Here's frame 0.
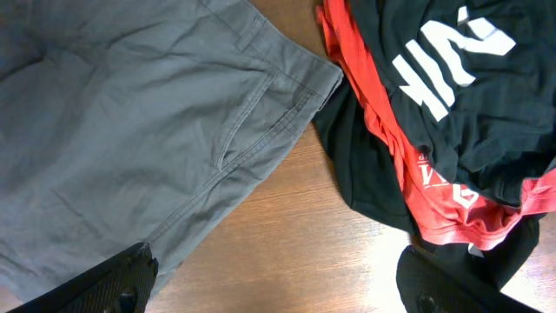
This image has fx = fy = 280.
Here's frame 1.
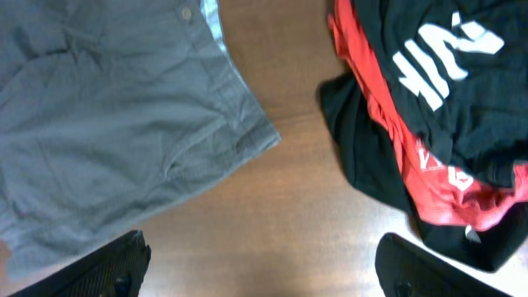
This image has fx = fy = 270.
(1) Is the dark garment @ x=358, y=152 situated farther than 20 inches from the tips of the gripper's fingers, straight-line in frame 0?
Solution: nope
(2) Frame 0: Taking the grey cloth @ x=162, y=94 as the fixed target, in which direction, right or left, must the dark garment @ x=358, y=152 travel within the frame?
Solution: left
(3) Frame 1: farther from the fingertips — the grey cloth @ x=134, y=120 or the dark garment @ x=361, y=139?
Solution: the grey cloth
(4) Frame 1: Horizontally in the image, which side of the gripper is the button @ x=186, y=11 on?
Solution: left
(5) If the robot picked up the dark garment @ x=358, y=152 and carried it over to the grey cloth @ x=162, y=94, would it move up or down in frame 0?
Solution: up
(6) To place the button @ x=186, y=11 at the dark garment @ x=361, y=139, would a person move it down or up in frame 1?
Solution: down
